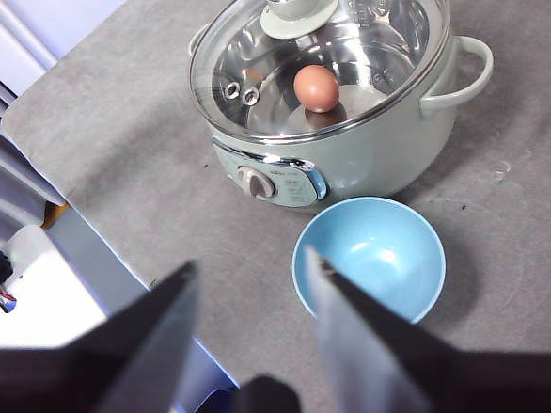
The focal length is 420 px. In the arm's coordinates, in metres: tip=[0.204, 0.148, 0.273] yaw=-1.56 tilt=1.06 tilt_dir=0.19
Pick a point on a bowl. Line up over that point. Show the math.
Bowl: at (374, 239)
Spot straight below the gripper: below the image
Gap right in the image ≈ 0.040 m
Gap up in the image ≈ 0.138 m
Image right, in the arm's axes = (cos(yaw), sin(yaw)) = (cos(-1.56), sin(-1.56)) = (0.011, -1.000)
Image up, in the arm's axes = (-sin(yaw), cos(yaw)) = (1.000, 0.011)
Move = gap right × image right + gap up × image up = 0.040 × (0.011, -1.000) + 0.138 × (1.000, 0.011) = (0.138, -0.038) m
New position = tip + move = (0.204, 0.148) + (0.138, -0.038) = (0.342, 0.110) m
Distance to move = √(0.138² + (-0.038)²) = 0.143 m
Already lined up (within 0.02 m)? 0.143 ≥ 0.02, so no
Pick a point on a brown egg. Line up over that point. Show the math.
Brown egg: at (316, 83)
Spot straight below the gripper: below the image
Gap right in the image ≈ 0.012 m
Gap up in the image ≈ 0.280 m
Image right, in the arm's axes = (cos(yaw), sin(yaw)) = (cos(-1.56), sin(-1.56)) = (0.011, -1.000)
Image up, in the arm's axes = (-sin(yaw), cos(yaw)) = (1.000, 0.011)
Move = gap right × image right + gap up × image up = 0.012 × (0.011, -1.000) + 0.280 × (1.000, 0.011) = (0.280, -0.009) m
New position = tip + move = (0.204, 0.148) + (0.280, -0.009) = (0.484, 0.139) m
Distance to move = √(0.280² + (-0.009)²) = 0.280 m
Already lined up (within 0.02 m)? 0.280 ≥ 0.02, so no
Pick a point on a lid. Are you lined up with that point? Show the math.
Lid: at (369, 22)
Spot straight below the gripper: below the image
Gap right in the image ≈ 0.075 m
Gap up in the image ≈ 0.337 m
Image right, in the arm's axes = (cos(yaw), sin(yaw)) = (cos(-1.56), sin(-1.56)) = (0.011, -1.000)
Image up, in the arm's axes = (-sin(yaw), cos(yaw)) = (1.000, 0.011)
Move = gap right × image right + gap up × image up = 0.075 × (0.011, -1.000) + 0.337 × (1.000, 0.011) = (0.338, -0.071) m
New position = tip + move = (0.204, 0.148) + (0.338, -0.071) = (0.542, 0.077) m
Distance to move = √(0.338² + (-0.071)²) = 0.345 m
Lined up (within 0.02 m)? 0.345 ≥ 0.02, so no
